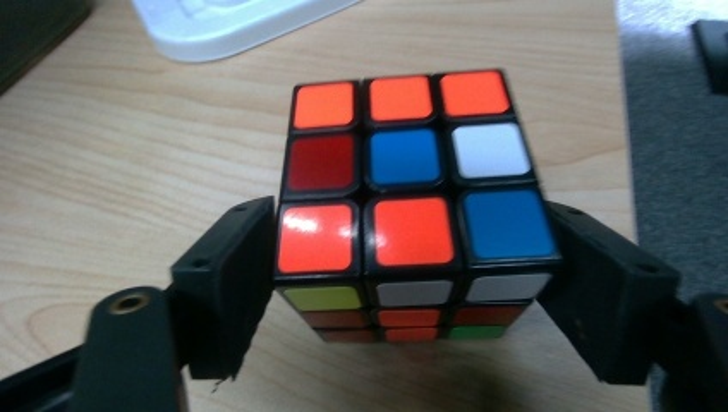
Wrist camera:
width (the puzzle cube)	5.1 centimetres
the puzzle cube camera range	7.2 centimetres
